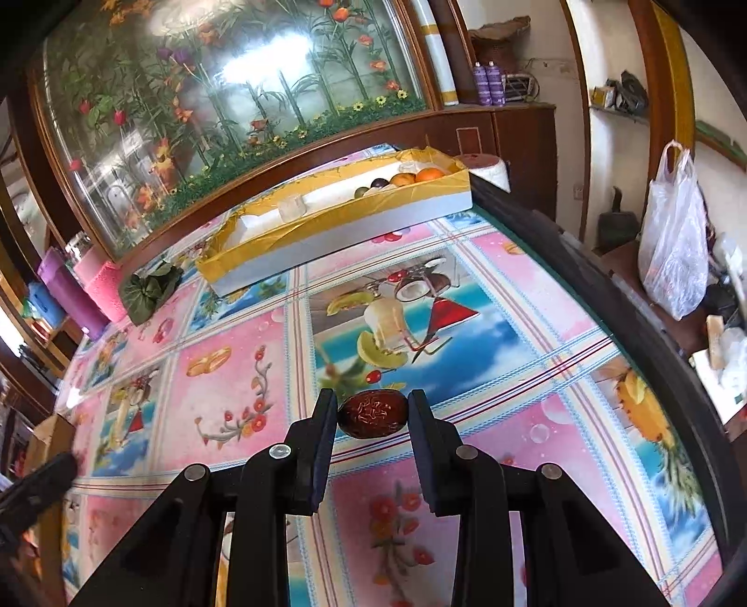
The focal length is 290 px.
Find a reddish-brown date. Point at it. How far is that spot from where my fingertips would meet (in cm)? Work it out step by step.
Where the fingertips would meet: at (371, 401), depth: about 12.9 cm
Reddish-brown date: at (372, 414), depth: about 11.5 cm
Ahead = object depth - fingertip depth = 11.5 - 12.9 = -1.4 cm
Right of the fingertips: about 0.0 cm
Down from the fingertips: about 0.2 cm
Total distance = sqrt(ahead^2 + right^2 + down^2) = sqrt((-1.4)^2 + 0.0^2 + 0.2^2) = 1.4 cm
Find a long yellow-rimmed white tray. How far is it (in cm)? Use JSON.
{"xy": [327, 224], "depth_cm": 25.0}
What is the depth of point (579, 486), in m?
0.087
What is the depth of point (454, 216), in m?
0.264
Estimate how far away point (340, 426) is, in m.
0.121
